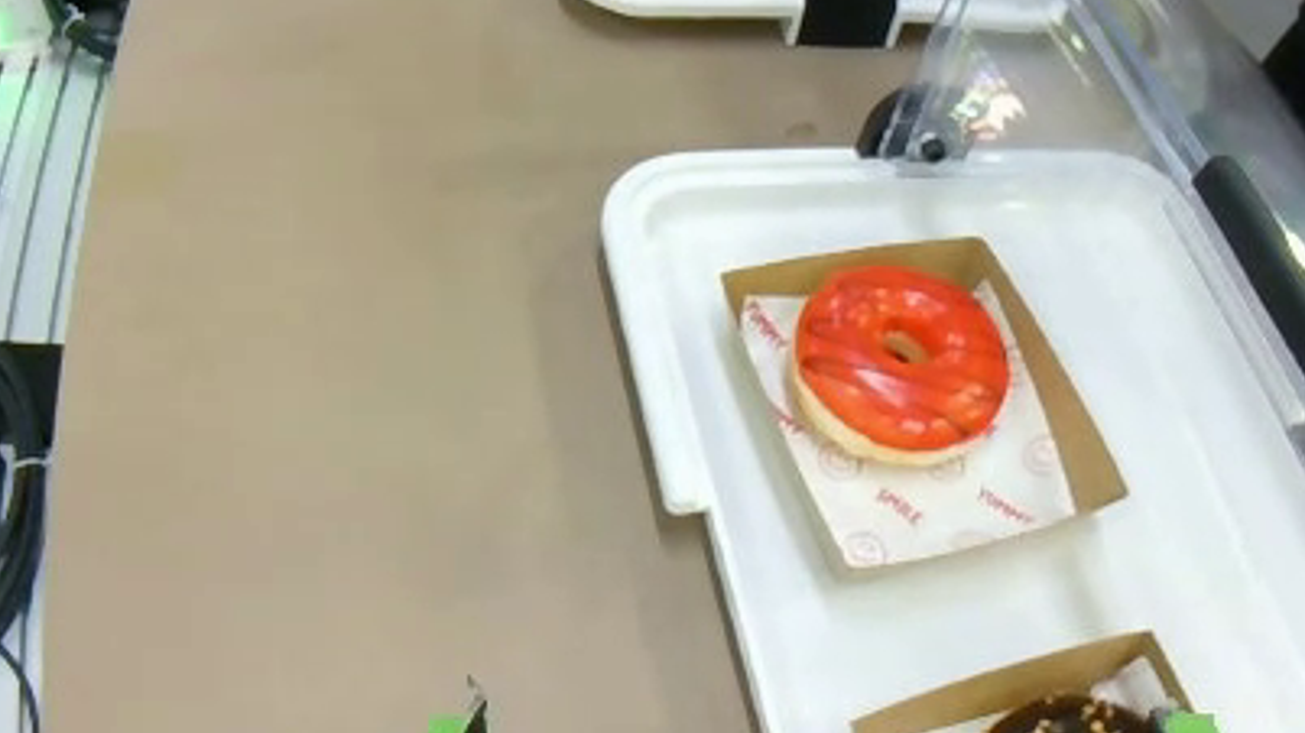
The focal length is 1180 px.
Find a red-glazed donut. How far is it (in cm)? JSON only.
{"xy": [897, 348], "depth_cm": 47.8}
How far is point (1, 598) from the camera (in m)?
0.49
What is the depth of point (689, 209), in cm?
51.6
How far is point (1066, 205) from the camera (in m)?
0.58
